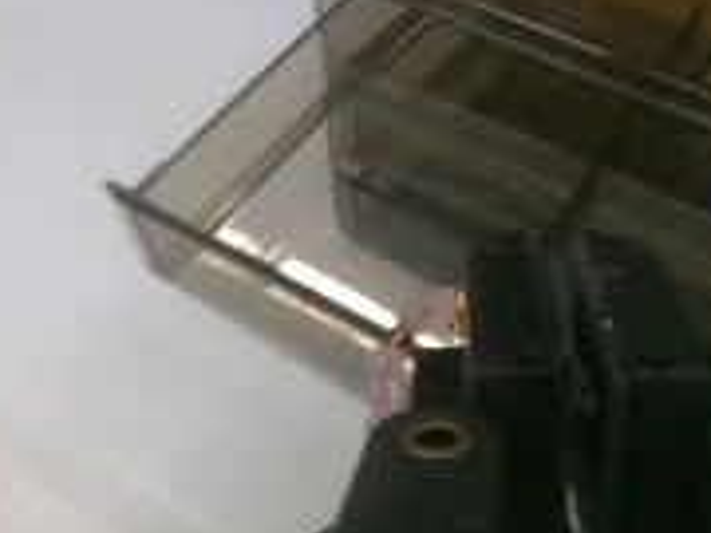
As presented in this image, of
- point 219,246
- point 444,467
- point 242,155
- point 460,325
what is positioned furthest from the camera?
point 242,155

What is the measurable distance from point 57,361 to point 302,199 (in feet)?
0.306

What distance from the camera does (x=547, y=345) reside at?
0.081m

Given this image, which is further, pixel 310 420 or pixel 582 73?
pixel 310 420

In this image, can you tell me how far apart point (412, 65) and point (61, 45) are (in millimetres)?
193

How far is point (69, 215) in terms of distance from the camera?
30.4 centimetres

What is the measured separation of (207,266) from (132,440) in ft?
0.309

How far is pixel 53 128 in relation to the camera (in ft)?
1.086

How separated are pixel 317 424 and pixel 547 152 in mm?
106

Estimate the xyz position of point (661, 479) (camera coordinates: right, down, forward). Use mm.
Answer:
(28, 19, 75)

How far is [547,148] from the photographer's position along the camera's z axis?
0.624 ft

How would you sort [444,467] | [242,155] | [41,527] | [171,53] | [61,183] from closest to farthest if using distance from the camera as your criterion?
[444,467] → [242,155] → [41,527] → [61,183] → [171,53]

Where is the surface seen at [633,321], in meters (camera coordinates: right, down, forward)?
(0.028, 0.006, 0.083)

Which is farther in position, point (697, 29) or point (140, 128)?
point (140, 128)

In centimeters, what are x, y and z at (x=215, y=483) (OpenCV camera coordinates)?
(-3.7, 5.9, 24.0)

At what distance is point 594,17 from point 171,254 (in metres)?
0.199

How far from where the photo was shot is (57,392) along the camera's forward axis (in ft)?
0.857

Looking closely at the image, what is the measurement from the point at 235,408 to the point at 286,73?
0.102 meters

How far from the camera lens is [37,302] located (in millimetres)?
282

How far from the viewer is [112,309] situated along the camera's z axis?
279 mm

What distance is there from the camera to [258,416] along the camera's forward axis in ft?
0.824

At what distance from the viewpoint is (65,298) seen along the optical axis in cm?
28.3

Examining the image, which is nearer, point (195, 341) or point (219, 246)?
point (219, 246)
